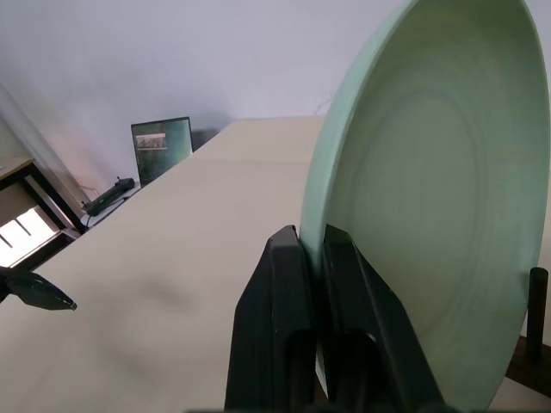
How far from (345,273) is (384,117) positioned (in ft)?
0.231

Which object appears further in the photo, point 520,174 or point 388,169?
point 520,174

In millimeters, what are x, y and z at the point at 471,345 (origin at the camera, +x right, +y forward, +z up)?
(98, 166, -68)

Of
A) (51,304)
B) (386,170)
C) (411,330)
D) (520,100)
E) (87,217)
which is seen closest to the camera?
(411,330)

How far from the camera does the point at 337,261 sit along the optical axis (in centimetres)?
7.2

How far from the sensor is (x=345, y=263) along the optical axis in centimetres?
7.2

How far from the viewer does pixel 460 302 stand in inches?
6.72

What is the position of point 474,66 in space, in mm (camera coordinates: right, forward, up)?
(83, 138, 57)

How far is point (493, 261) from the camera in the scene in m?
0.181

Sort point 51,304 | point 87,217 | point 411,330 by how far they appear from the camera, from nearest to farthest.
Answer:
point 411,330 → point 51,304 → point 87,217

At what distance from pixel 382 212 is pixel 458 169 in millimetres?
61

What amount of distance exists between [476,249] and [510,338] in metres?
0.048

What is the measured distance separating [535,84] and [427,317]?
0.388ft

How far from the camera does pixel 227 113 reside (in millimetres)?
862

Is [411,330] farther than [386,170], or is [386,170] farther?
[386,170]

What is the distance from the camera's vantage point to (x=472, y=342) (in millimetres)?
166

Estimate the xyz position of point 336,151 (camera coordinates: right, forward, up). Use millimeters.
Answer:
(14, 75, 12)

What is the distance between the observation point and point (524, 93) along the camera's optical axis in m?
0.157

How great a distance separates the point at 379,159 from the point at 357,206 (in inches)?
0.79

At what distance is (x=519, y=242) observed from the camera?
0.602ft

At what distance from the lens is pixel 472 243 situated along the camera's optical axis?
17.5cm

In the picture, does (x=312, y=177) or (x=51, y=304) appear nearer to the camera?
(x=312, y=177)
